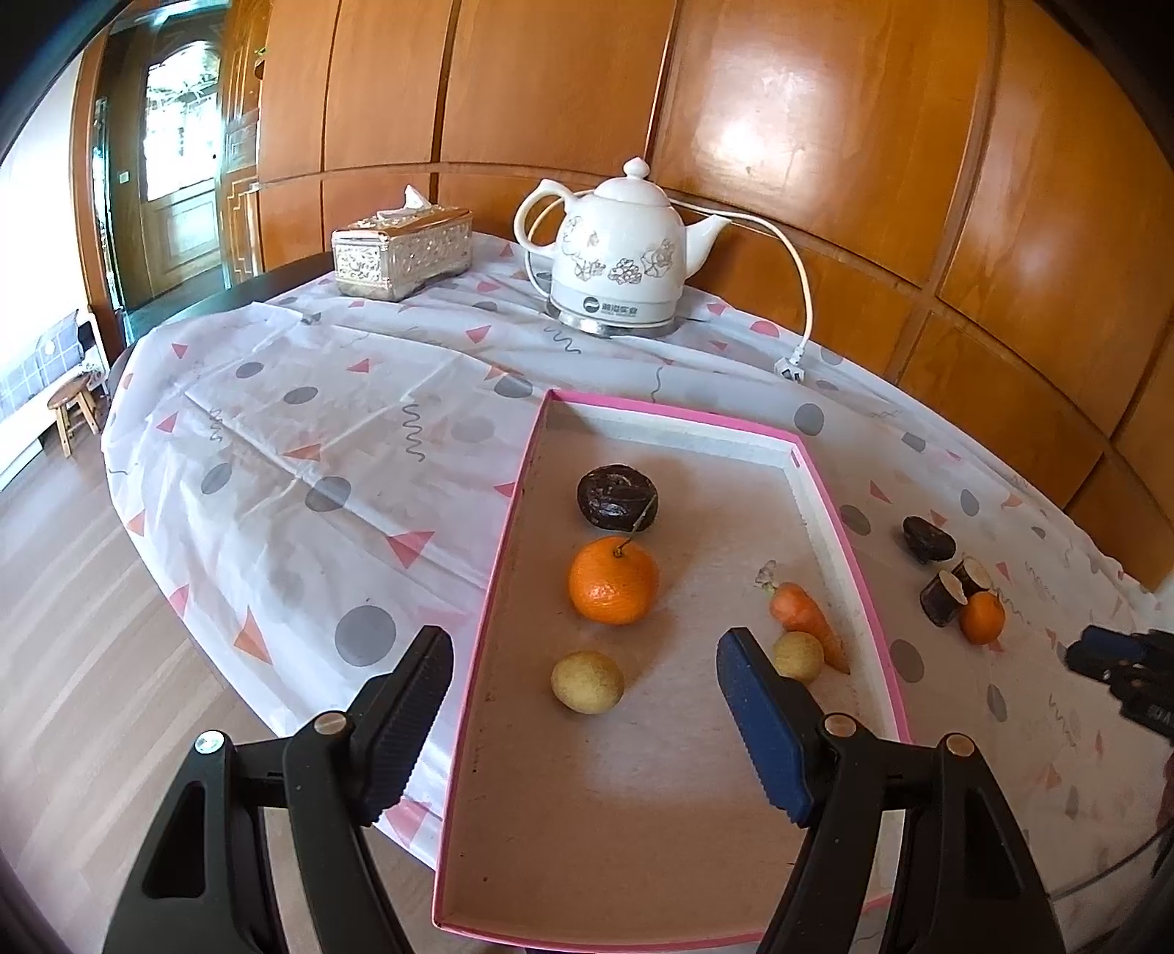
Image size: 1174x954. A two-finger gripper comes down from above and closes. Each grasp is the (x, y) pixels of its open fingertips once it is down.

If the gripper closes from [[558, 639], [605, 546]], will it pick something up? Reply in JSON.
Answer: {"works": true}

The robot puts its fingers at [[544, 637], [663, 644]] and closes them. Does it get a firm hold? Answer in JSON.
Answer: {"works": false, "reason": "slips"}

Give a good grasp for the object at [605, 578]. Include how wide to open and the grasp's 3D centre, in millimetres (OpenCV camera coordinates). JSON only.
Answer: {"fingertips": [[528, 591], [684, 600]], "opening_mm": 75, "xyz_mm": [12, 40, 208]}

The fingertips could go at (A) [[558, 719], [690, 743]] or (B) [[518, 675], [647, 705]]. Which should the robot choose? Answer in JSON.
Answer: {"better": "B", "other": "slips"}

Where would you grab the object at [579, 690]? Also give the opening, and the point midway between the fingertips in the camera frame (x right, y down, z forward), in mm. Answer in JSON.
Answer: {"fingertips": [[525, 672], [641, 710]], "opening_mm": 50, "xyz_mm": [0, 75, 176]}

